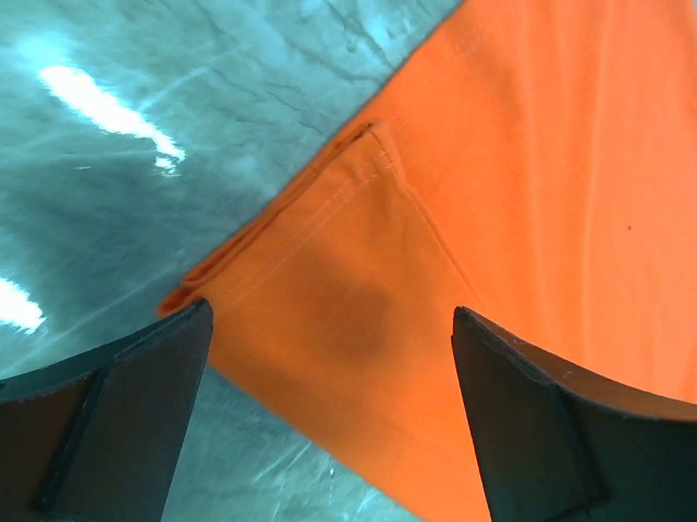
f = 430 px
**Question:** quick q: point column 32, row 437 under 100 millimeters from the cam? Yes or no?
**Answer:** yes

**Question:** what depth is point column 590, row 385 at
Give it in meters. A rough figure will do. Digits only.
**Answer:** 0.08

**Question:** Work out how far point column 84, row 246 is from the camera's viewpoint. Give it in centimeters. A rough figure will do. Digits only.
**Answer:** 14

